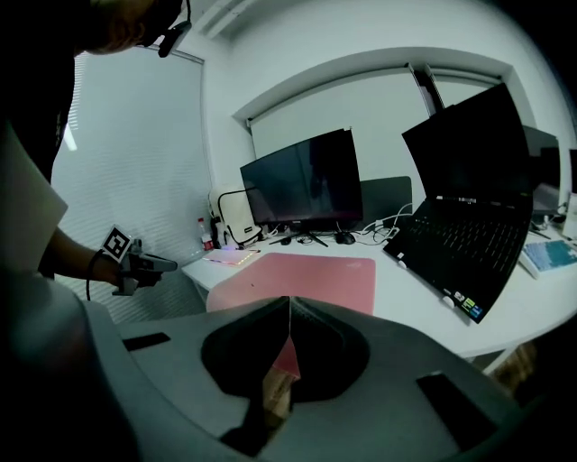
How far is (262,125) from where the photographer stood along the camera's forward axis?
0.954 meters

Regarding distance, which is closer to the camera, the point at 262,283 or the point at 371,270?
the point at 371,270

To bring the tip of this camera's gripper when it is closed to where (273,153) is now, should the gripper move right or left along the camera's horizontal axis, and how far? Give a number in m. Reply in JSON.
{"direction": "left", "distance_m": 0.069}

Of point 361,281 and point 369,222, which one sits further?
point 369,222

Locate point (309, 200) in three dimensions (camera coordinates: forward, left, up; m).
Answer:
(0.601, -0.092, 0.134)

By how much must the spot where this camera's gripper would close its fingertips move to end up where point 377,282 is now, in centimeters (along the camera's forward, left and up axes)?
(18.3, -22.4, -7.7)

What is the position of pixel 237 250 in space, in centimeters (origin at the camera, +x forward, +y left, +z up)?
(66.8, 26.6, -10.3)

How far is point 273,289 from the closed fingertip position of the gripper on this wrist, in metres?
0.273

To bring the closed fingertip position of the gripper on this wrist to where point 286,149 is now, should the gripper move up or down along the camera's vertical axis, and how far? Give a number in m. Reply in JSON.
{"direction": "up", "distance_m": 0.423}

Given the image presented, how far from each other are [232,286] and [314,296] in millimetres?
263

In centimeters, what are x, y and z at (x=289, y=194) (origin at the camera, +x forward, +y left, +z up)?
(64.2, -0.2, 17.4)

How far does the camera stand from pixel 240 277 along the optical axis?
0.448 m

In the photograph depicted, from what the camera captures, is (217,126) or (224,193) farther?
(217,126)

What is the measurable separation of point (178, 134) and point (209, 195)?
1.508 ft

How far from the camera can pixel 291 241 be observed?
71.7 cm

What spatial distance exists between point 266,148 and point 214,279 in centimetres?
101.3

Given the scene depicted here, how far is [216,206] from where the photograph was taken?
68.6 cm

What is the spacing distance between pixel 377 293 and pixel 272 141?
1.143m

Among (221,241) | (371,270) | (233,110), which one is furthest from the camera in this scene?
(233,110)

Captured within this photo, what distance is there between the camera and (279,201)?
0.685 metres

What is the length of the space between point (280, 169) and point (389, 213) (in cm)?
55.4

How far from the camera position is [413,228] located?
34.4 centimetres

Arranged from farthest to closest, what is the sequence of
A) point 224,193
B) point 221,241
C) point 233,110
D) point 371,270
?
1. point 233,110
2. point 221,241
3. point 224,193
4. point 371,270

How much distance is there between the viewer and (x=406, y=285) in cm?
24.8

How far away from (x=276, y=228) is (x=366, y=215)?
0.509 meters

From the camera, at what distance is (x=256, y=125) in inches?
38.57

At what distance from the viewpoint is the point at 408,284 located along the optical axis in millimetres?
246
